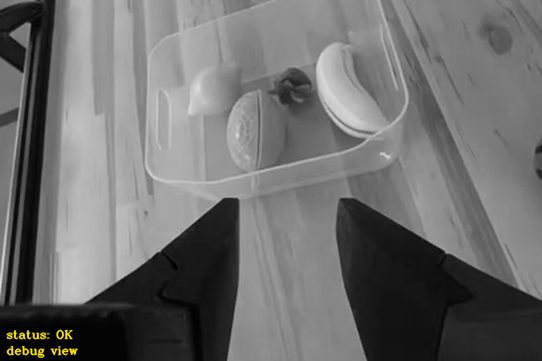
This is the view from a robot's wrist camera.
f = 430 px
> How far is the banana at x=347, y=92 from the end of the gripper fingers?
242 mm.
